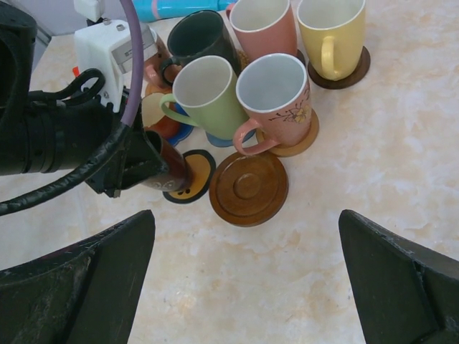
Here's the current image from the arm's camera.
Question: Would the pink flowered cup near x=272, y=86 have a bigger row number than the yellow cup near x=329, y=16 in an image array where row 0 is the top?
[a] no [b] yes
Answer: b

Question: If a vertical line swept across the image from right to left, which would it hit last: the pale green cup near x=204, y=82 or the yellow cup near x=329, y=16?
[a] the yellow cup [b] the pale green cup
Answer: b

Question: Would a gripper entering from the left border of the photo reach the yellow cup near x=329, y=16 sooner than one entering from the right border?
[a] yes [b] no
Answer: b

